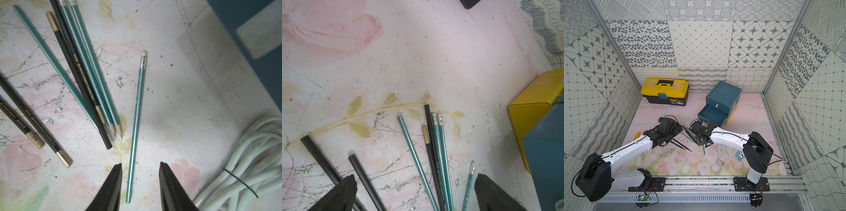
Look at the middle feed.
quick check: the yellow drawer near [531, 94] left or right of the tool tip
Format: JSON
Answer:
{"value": "right"}
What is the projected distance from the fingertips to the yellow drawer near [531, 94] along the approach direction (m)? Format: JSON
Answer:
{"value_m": 0.205}
